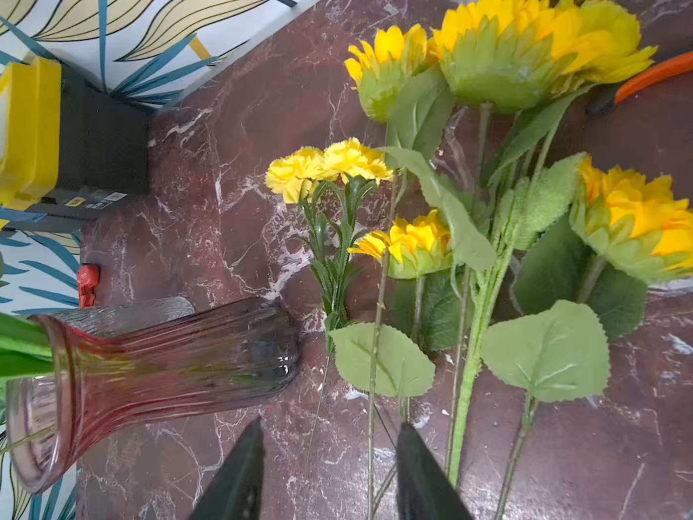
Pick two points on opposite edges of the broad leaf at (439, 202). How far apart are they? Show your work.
True size ~ 9.1 cm
Endpoints: (402, 148), (486, 269)
Apparent size = sqrt((486 - 402)**2 + (269 - 148)**2) = 147 px
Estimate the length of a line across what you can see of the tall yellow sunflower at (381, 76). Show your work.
True size ~ 5.9 cm
Endpoints: (356, 87), (427, 57)
Apparent size = sqrt((427 - 356)**2 + (87 - 57)**2) = 77 px
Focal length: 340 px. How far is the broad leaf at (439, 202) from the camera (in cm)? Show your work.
Depth = focal length * true size / apparent size = 340 * 9.1 / 147 = 21.0 cm
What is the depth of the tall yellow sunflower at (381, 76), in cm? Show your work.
Depth = focal length * true size / apparent size = 340 * 5.9 / 77 = 26.1 cm
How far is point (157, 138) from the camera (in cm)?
56.6
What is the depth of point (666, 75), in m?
0.206
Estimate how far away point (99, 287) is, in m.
0.654
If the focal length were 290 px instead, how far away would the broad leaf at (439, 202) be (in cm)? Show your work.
Depth = focal length * true size / apparent size = 290 * 9.1 / 147 = 18.0 cm
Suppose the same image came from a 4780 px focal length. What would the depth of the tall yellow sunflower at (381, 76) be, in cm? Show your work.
Depth = focal length * true size / apparent size = 4780 * 5.9 / 77 = 366.3 cm
